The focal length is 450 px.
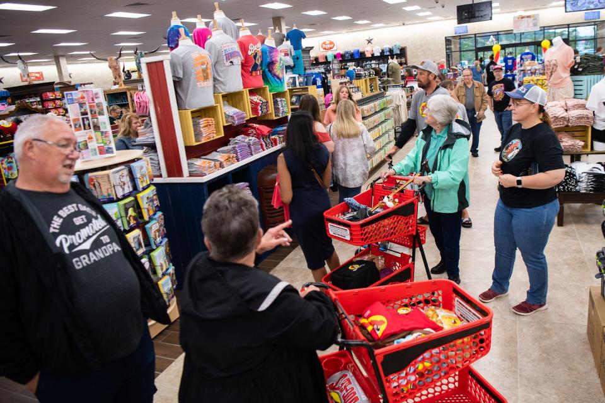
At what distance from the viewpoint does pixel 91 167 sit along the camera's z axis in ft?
10.0

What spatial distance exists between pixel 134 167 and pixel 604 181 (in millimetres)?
4792

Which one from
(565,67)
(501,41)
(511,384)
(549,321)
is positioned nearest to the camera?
(511,384)

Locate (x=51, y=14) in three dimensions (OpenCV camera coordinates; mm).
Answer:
(-5790, -4308, 10320)

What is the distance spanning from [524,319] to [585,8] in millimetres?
13558

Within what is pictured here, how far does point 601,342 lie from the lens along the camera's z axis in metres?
2.65

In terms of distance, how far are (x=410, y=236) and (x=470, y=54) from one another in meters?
24.5

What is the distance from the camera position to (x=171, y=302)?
12.7 feet

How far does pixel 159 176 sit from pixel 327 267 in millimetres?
1959

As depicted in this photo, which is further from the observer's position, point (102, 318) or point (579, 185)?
point (579, 185)

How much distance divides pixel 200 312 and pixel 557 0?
874 inches

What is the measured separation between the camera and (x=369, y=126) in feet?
26.8

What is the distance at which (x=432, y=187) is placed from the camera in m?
3.55

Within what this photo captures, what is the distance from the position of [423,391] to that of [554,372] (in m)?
1.11

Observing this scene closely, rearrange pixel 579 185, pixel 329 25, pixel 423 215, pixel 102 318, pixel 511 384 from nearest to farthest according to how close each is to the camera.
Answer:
pixel 102 318 < pixel 511 384 < pixel 579 185 < pixel 423 215 < pixel 329 25

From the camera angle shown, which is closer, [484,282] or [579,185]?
[484,282]

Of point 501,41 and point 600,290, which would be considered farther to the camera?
point 501,41

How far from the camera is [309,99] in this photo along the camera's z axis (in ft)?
15.6

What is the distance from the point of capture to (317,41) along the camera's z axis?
2688cm

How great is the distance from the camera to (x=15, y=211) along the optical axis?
5.32 ft

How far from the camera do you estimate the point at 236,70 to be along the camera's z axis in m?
4.92

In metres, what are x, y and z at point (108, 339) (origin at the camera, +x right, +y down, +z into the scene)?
(-0.78, 0.55, 1.80)

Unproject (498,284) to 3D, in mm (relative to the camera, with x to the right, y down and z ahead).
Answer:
(1593, 673, 3633)
